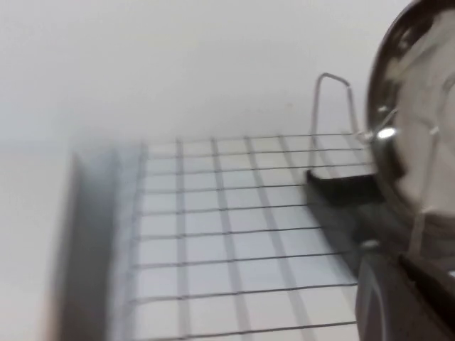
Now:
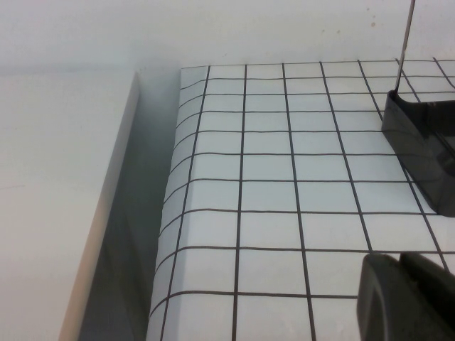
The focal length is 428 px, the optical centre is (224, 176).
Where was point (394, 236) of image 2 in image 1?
[320, 310]
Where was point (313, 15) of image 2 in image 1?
[236, 98]
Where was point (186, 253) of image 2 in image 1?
out of view
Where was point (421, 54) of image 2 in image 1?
[333, 127]
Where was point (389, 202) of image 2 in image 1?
[315, 276]
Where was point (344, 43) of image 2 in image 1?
[266, 121]
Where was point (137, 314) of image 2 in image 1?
out of view
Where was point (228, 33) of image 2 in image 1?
[160, 116]
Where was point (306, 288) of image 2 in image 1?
out of view
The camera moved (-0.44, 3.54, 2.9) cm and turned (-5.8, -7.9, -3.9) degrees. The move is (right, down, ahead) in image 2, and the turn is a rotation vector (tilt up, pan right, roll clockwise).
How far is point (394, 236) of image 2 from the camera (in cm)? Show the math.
Same point in image 1: (320, 310)
Lens distortion: small
Without the rotation = (320, 310) rotated by (5.8, 7.9, 3.9) degrees = (373, 276)
Shift in y = 276 − 236 = 40 px
Pixels from centre = 276 − 176 = 100 px
Depth = (focal length × move down − pixels from centre × move ahead) / shift = (428 × 3.54 − 100 × 2.9) / 40 = (1515.12 − 290) / 40 = 1225.12 / 40 = 30.6 cm
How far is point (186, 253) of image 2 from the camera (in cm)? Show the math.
Same point in image 1: out of view, so can't triangulate
Depth ≈ 31.2 cm
